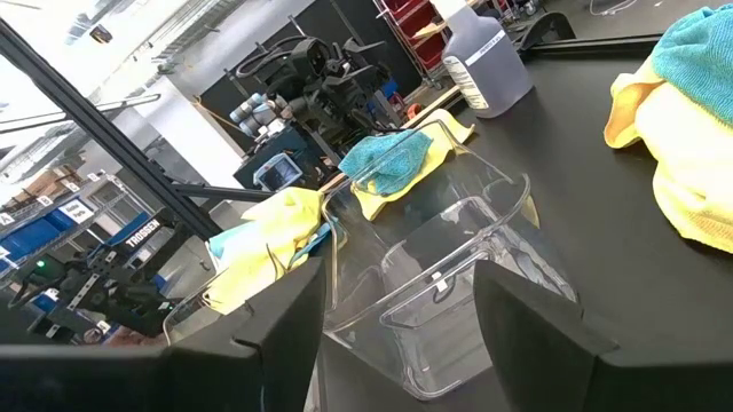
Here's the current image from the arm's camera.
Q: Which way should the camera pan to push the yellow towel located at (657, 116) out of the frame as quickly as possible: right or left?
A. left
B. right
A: A. left
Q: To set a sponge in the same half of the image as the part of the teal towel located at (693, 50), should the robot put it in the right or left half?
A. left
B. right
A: B. right
